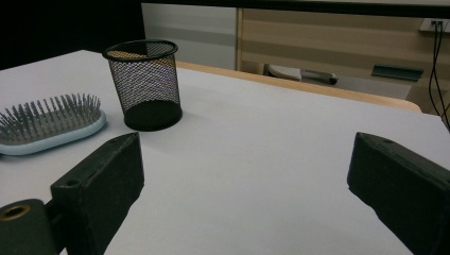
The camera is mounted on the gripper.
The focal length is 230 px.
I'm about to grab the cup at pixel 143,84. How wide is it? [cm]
Around 7 centimeters
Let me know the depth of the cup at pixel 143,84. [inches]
Around 11 inches
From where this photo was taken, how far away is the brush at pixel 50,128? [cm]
Around 28 centimeters
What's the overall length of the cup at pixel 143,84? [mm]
Around 126 millimeters
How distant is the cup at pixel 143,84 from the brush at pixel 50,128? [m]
Around 0.13 meters
